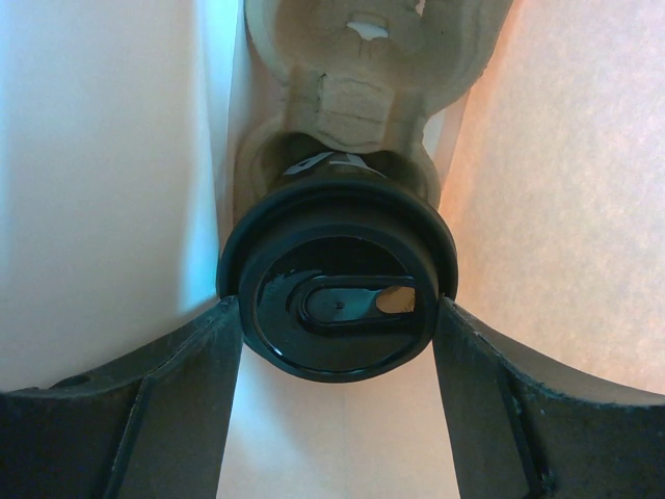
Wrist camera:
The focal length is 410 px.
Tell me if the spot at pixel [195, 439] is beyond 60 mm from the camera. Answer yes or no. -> yes
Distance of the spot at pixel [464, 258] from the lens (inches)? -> Roughly 6.6 in from the viewpoint.
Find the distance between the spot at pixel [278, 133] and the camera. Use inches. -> Its depth is about 5.9 in.
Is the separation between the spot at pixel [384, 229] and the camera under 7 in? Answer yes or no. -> yes
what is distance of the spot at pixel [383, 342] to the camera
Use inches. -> I'd say 5.5 in.
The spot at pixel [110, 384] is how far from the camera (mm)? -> 71 mm or so.
